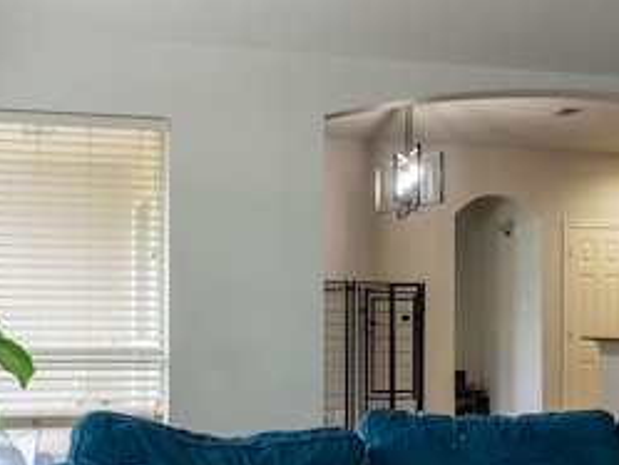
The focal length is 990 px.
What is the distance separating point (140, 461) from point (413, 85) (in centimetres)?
287

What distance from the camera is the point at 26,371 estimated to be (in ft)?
11.9

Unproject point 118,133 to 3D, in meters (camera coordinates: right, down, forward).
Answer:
(-0.88, -0.45, 4.54)

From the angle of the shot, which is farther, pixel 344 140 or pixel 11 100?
pixel 344 140

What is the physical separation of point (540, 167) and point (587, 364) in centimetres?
168

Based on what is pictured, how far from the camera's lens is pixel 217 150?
458cm

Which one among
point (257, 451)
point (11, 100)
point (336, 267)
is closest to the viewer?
point (257, 451)

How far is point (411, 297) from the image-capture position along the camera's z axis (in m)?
7.97

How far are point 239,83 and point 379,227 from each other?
3717 millimetres

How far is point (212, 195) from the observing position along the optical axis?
455cm

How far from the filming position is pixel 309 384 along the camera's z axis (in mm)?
4594

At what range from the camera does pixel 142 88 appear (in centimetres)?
452

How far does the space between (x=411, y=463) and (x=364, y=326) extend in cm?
507

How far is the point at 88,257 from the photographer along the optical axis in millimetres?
4464

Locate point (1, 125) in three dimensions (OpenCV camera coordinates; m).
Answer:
(-1.37, -0.47, 4.39)

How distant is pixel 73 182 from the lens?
176 inches

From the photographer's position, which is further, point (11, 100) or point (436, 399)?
point (436, 399)

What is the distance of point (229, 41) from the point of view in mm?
4597

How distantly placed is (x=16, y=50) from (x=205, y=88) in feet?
2.78

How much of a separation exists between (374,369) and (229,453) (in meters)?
5.31

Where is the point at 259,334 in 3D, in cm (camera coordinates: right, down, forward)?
(-23, 47, 454)

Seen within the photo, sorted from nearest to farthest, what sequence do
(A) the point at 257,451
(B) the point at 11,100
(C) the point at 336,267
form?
(A) the point at 257,451 < (B) the point at 11,100 < (C) the point at 336,267

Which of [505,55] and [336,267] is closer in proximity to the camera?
[505,55]
